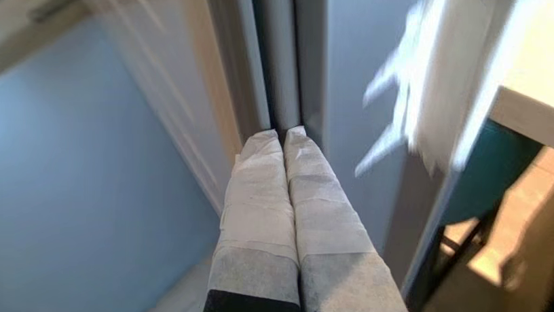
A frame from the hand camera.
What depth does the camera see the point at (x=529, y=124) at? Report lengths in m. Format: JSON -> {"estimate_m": 0.398}
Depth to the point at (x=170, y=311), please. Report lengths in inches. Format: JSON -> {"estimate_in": 45.0}
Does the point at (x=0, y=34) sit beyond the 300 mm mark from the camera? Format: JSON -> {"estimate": true}
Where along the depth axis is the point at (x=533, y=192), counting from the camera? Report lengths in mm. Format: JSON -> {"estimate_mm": 1278}
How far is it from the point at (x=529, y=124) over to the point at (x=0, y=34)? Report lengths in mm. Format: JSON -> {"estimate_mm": 670}
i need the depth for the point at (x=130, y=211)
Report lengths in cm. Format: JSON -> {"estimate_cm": 89.9}
